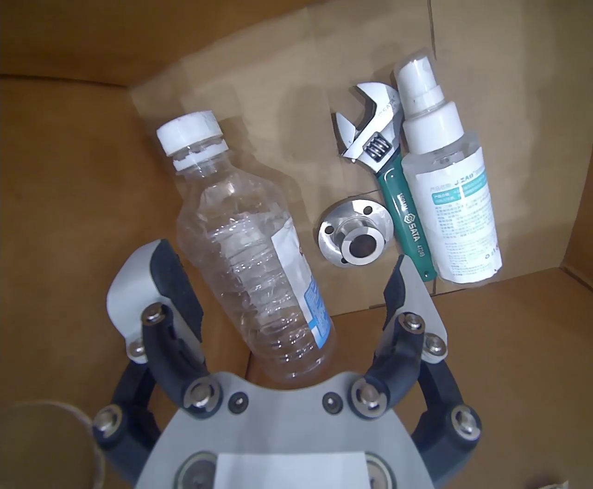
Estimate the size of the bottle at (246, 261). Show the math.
Physical size ≈ 16.4 cm
Endpoints: (190, 114), (292, 379)
Size in pixels = √((292 − 190)² + (379 − 114)²) = 284 px
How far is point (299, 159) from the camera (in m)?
0.142
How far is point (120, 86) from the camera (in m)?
0.123
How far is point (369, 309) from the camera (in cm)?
19.5
